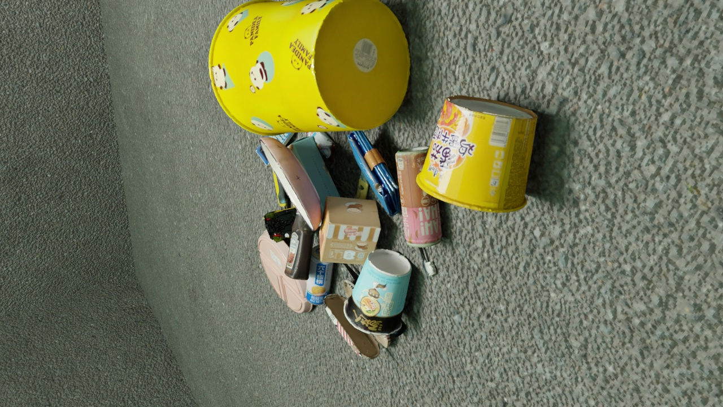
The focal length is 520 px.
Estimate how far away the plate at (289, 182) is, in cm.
94.1
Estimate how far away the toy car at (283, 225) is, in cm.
116.4
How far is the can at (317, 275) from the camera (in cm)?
113.4
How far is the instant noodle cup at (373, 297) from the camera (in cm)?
90.6
